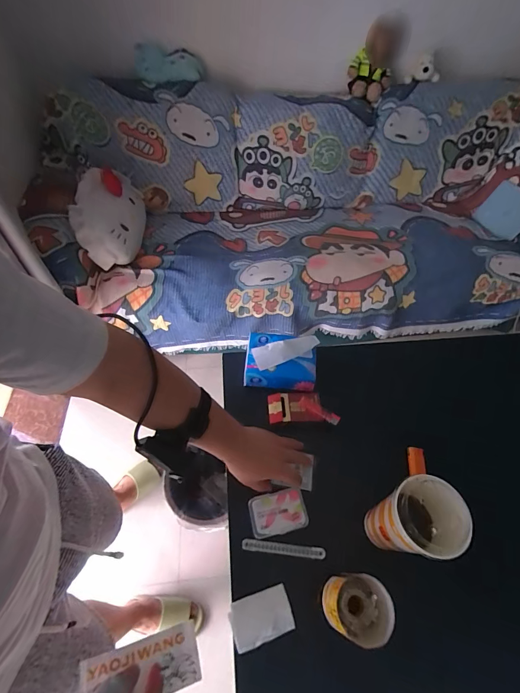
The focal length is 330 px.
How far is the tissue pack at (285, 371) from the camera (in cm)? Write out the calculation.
Edge pixels: (245, 362), (316, 362)
Physical size ≈ 13.9 cm
Apparent size = 316 - 245 = 71 px
Distance from the camera = focal length * physical size / apparent size = 330 * 13.9 / 71 = 64.6 cm
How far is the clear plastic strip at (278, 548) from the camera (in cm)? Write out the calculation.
Edge pixels: (241, 543), (326, 554)
Physical size ≈ 13.1 cm
Apparent size = sqrt((326 - 241)^2 + (554 - 543)^2) = 86 px
Distance from the camera = focal length * physical size / apparent size = 330 * 13.1 / 86 = 50.3 cm
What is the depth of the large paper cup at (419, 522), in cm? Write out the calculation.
Edge pixels: (364, 519), (472, 519)
Physical size ≈ 14.5 cm
Apparent size = 472 - 364 = 108 px
Distance from the camera = focal length * physical size / apparent size = 330 * 14.5 / 108 = 44.3 cm
